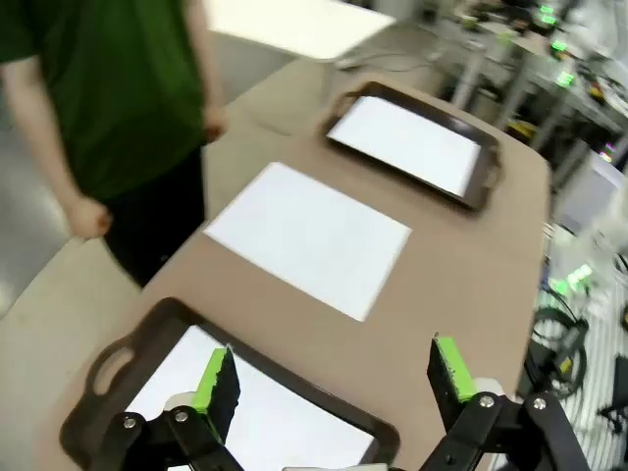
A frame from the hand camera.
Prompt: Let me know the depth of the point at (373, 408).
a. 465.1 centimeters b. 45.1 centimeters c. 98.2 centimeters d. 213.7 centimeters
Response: b

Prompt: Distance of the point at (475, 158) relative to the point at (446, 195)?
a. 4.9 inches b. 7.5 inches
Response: b

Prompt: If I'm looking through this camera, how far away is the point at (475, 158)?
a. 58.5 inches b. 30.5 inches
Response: b

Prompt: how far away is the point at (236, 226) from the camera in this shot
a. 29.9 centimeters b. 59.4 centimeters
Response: b

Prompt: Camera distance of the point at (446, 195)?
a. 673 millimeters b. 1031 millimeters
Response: a

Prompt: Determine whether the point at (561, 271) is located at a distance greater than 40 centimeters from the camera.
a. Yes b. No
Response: a

